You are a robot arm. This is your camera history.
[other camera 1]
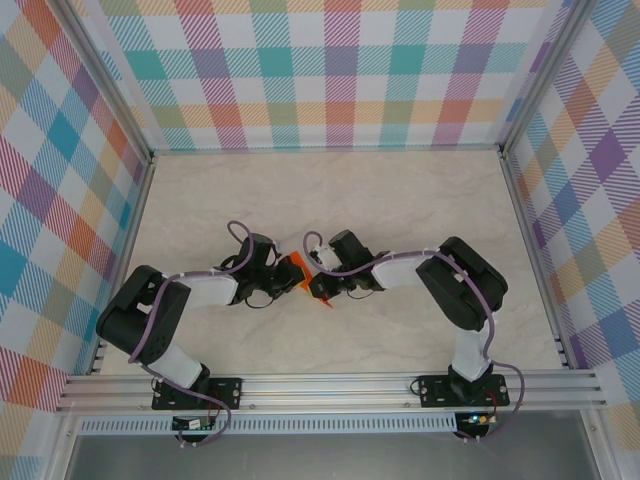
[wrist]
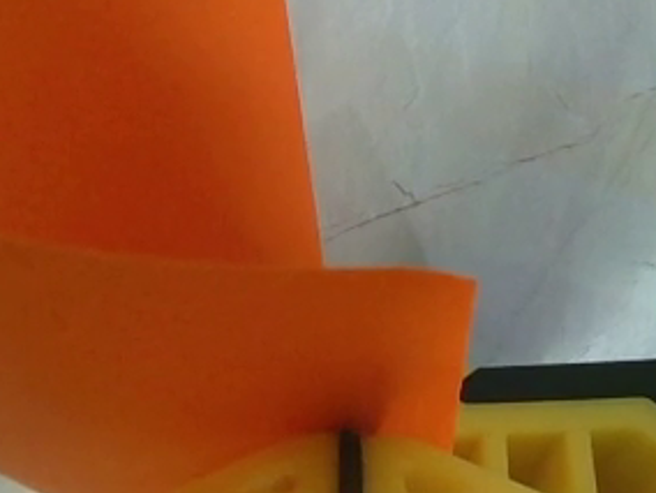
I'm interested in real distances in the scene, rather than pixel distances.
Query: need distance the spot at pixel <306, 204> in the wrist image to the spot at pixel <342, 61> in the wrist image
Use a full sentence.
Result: The straight-line distance between the spot at pixel <306, 204> in the wrist image and the spot at pixel <342, 61> in the wrist image is 0.8 in.
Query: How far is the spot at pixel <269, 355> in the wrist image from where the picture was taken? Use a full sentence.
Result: From where the picture was taken, the spot at pixel <269, 355> in the wrist image is about 3.2 in away.
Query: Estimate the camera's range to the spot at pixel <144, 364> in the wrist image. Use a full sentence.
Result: The spot at pixel <144, 364> in the wrist image is at a depth of 3.1 in.
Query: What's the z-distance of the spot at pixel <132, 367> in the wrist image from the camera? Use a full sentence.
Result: The camera depth at the spot at pixel <132, 367> in the wrist image is 3.1 in.
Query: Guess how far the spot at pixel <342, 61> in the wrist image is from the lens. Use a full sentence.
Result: The range from the camera to the spot at pixel <342, 61> in the wrist image is 4.6 in.
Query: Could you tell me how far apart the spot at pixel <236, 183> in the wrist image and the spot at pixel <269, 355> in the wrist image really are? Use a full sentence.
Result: Measured in 3D, the distance from the spot at pixel <236, 183> in the wrist image to the spot at pixel <269, 355> in the wrist image is 1.2 in.
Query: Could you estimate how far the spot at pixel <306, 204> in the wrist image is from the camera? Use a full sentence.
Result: Along the camera's viewing axis, the spot at pixel <306, 204> in the wrist image is 4.6 in out.
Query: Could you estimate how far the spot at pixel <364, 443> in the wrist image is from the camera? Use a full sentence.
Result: The picture puts the spot at pixel <364, 443> in the wrist image at a depth of 3.5 in.
